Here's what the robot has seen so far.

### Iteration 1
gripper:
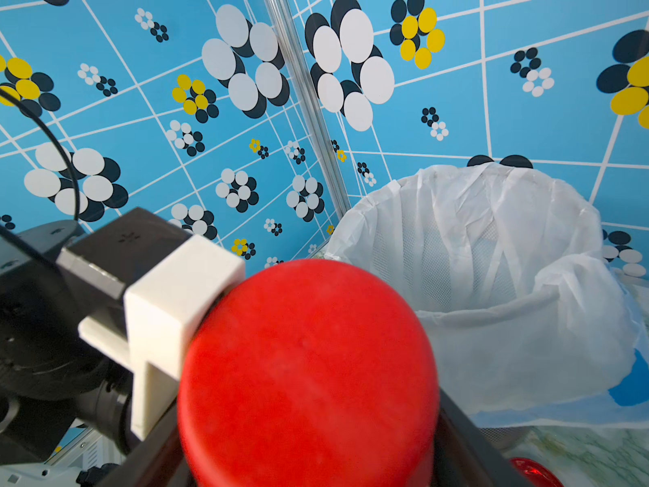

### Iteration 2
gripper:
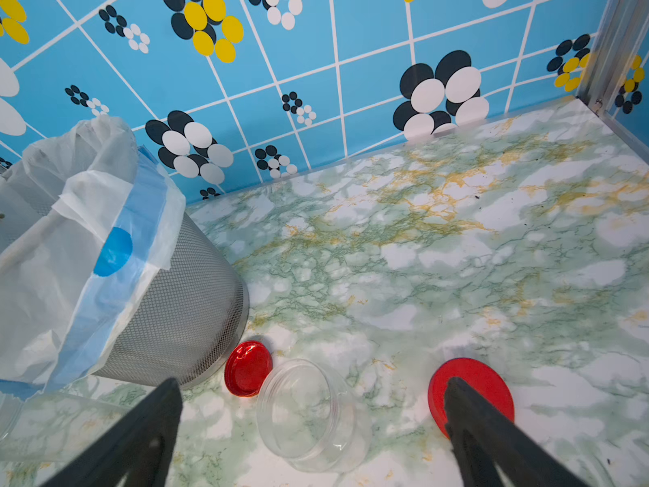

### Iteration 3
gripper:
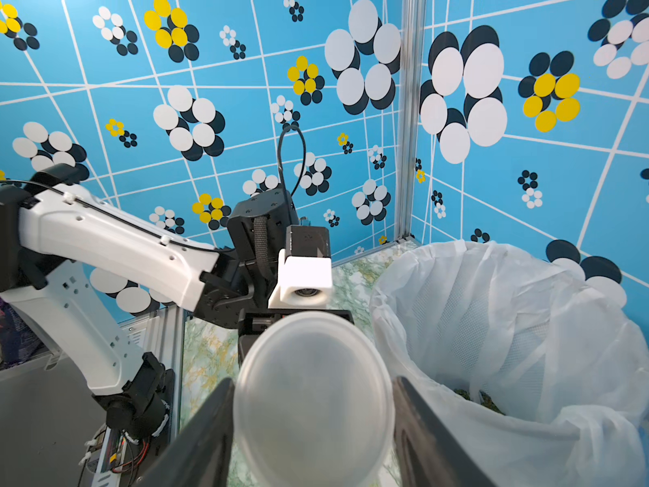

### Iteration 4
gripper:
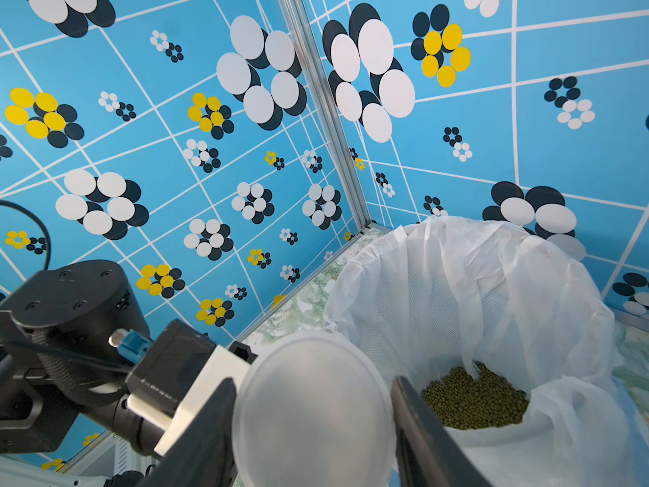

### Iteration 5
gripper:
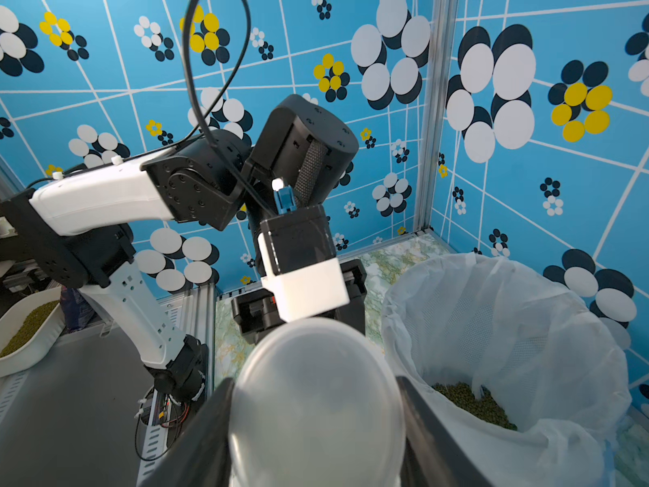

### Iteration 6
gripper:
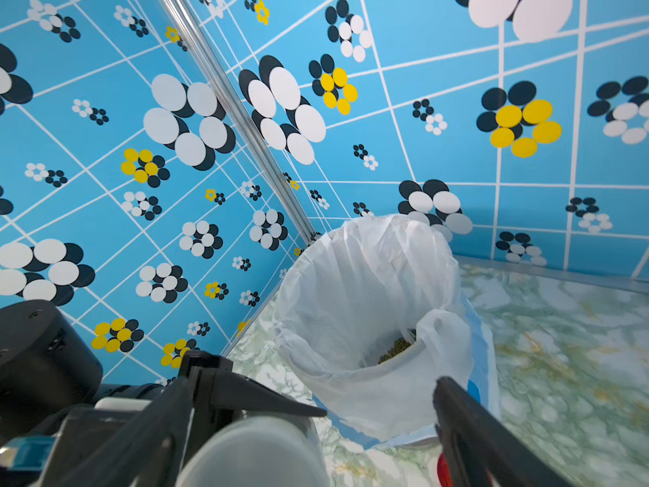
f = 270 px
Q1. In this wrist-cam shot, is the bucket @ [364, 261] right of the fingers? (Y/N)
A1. Y

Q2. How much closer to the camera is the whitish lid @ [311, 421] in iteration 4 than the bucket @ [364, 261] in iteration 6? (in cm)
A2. 36.3

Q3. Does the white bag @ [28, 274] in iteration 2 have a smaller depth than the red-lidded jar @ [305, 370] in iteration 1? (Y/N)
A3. N

